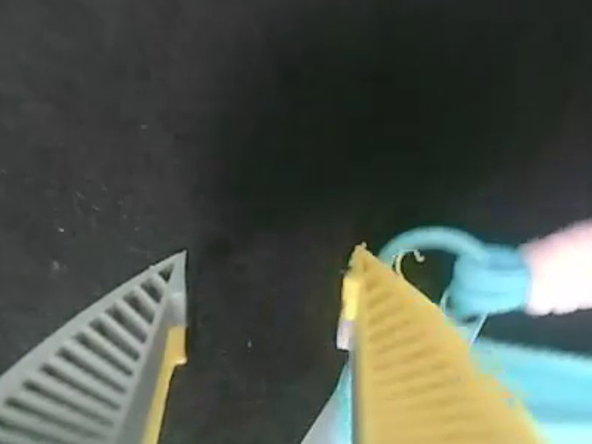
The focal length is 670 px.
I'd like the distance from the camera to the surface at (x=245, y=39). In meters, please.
0.106

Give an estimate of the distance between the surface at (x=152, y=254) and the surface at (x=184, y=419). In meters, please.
0.050

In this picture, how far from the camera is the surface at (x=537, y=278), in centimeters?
12.7

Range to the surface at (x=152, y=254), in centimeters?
13.1

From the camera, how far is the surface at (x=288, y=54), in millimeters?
108

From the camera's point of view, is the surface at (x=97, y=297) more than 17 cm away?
no

